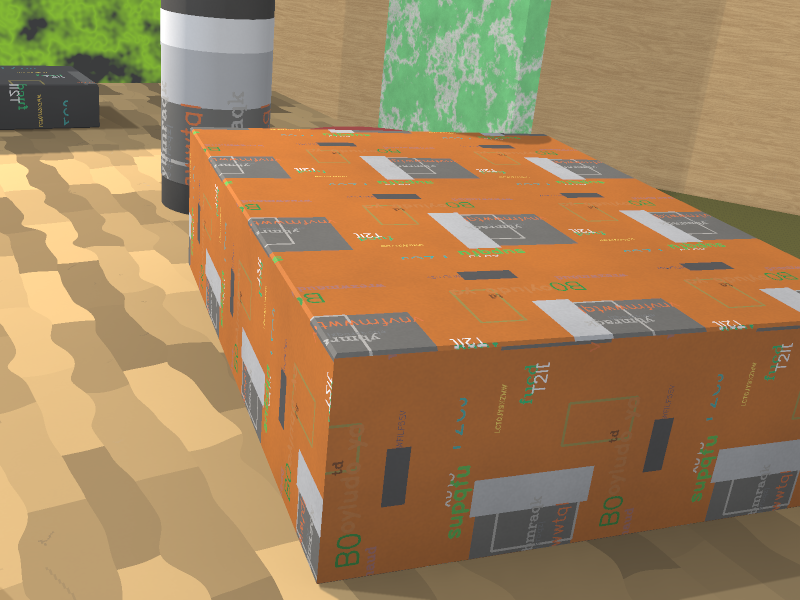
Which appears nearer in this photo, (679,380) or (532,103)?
(679,380)

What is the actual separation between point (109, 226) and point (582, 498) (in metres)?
0.277

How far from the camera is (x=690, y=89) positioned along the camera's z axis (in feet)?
10.252

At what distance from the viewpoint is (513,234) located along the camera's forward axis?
0.273 metres

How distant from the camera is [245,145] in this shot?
1.123 ft

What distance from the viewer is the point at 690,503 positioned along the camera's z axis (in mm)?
241

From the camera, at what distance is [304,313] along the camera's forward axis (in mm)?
207

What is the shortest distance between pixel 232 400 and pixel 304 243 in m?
0.065

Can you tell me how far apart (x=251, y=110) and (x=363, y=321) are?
0.259 metres

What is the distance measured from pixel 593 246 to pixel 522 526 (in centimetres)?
8.9

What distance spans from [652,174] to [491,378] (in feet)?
10.575

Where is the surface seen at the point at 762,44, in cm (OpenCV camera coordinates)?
(119.5, -84.2, 299.5)

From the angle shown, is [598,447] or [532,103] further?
[532,103]

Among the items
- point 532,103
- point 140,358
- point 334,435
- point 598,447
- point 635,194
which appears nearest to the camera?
point 334,435

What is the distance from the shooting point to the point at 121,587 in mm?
202

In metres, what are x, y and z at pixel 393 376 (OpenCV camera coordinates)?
(-0.001, 0.016, 0.193)

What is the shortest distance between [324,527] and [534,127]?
10.788 feet

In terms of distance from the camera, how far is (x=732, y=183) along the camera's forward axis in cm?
317.0

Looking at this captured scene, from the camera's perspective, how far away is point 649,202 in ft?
1.060

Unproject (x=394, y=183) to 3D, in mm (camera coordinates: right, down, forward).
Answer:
(-2, -40, 313)

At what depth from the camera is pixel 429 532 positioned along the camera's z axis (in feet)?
0.701

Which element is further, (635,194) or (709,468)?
(635,194)

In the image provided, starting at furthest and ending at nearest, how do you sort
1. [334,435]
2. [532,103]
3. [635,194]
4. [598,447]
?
1. [532,103]
2. [635,194]
3. [598,447]
4. [334,435]
